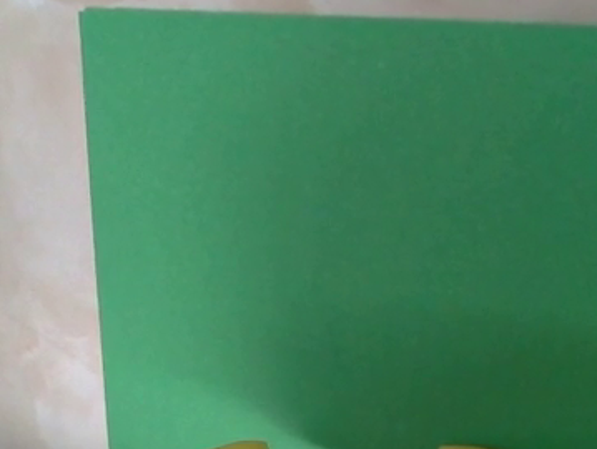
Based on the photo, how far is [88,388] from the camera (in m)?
0.127

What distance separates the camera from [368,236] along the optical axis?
8.8cm

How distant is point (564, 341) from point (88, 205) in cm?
8.0

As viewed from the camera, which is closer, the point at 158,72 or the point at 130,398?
the point at 158,72

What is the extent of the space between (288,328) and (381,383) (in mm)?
16

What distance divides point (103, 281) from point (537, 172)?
7.7 cm

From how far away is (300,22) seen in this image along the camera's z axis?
86 mm

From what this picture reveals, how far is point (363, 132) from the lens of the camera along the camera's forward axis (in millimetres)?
85

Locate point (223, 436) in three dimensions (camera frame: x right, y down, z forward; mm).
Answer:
(-12, 36, 111)

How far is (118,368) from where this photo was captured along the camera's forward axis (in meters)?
0.121

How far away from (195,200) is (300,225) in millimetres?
19

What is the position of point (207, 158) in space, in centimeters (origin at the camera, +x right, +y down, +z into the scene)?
(-1.3, -1.0, 9.9)

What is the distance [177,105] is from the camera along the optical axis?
10.0 cm

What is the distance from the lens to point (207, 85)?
0.316 feet

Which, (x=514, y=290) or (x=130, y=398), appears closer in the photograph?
(x=514, y=290)

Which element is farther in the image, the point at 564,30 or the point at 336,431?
the point at 336,431

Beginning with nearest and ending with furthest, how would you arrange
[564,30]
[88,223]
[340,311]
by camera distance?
[564,30]
[340,311]
[88,223]

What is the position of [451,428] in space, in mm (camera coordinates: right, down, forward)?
(21, 28, 89)

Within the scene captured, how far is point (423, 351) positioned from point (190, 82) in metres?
0.051

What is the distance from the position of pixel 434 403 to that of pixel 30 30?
8.8 cm

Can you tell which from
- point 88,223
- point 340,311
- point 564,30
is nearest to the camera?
point 564,30

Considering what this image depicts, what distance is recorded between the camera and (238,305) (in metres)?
0.103

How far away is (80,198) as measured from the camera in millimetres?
116
